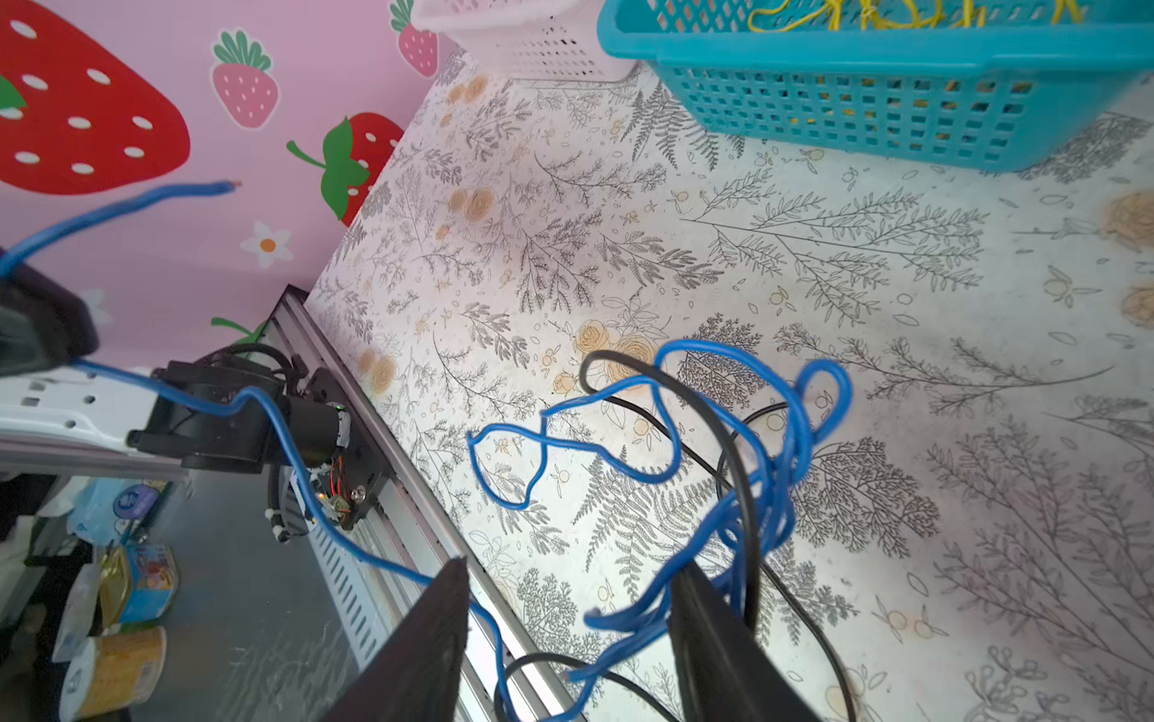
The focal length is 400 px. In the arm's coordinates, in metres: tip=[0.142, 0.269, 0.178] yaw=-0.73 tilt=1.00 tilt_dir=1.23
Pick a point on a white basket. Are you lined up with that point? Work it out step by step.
White basket: at (506, 28)
Where the gripper would land, going straight down: (717, 558)
Offset right in the picture ≈ -0.089 m
Offset up in the picture ≈ 0.371 m
Picture right, in the arm's axes = (cos(yaw), sin(yaw)) = (cos(-0.73), sin(-0.73)) = (0.745, -0.667)
Picture up, in the arm's axes = (-sin(yaw), cos(yaw)) = (0.667, 0.745)
Move = offset right × picture right + offset up × picture up = -0.089 × (0.745, -0.667) + 0.371 × (0.667, 0.745) = (0.181, 0.336) m
Goal = tip + move = (0.142, 0.269) + (0.181, 0.336) = (0.323, 0.605) m
Length of the move = √(0.181² + 0.336²) = 0.382 m
Lined up (within 0.02 m)? 0.382 ≥ 0.02, so no
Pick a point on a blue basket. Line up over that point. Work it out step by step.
Blue basket: at (967, 96)
Where the gripper would land, going straight down: (717, 558)
Offset right in the picture ≈ 0.143 m
Offset up in the picture ≈ 0.166 m
Picture right, in the arm's axes = (cos(yaw), sin(yaw)) = (cos(-0.73), sin(-0.73)) = (0.745, -0.667)
Picture up, in the arm's axes = (-sin(yaw), cos(yaw)) = (0.667, 0.745)
Move = offset right × picture right + offset up × picture up = 0.143 × (0.745, -0.667) + 0.166 × (0.667, 0.745) = (0.217, 0.028) m
Goal = tip + move = (0.142, 0.269) + (0.217, 0.028) = (0.359, 0.297) m
Length of the move = √(0.217² + 0.028²) = 0.219 m
Lined up already (within 0.02 m)? 0.219 ≥ 0.02, so no
